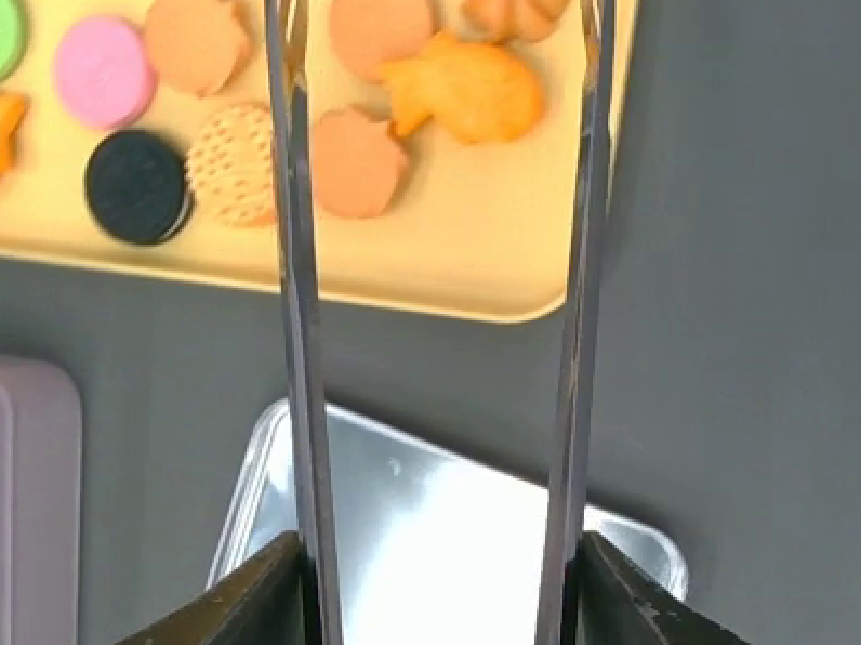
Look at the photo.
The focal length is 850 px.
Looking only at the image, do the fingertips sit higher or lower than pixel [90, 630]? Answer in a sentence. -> In the image, the fingertips appear higher than pixel [90, 630].
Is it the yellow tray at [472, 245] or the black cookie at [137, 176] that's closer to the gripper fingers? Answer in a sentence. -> I'd say the yellow tray.
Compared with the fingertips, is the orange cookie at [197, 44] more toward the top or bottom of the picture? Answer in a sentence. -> The orange cookie at [197, 44] is nearer the top of the picture than the fingertips.
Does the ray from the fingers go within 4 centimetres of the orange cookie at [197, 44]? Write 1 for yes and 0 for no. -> 0
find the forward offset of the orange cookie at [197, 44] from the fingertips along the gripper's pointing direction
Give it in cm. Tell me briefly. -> Close to 25.1 centimetres.
